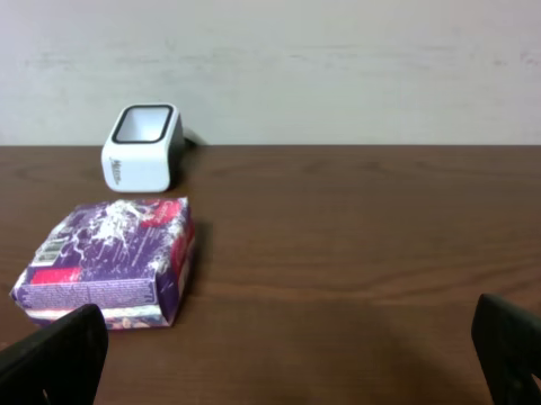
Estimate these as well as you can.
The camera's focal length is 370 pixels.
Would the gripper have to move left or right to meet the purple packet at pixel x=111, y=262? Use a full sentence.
To bring the tool in line with the purple packet at pixel x=111, y=262, nudge it left.

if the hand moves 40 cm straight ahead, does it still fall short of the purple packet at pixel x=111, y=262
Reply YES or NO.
NO

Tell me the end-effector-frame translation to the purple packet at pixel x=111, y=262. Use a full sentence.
Using the gripper's own axes, the move from the fingertips to the purple packet at pixel x=111, y=262 is 13.2 cm to the left, 8.8 cm down and 16.1 cm forward.

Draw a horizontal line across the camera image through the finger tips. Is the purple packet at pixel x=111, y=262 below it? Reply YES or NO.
NO.

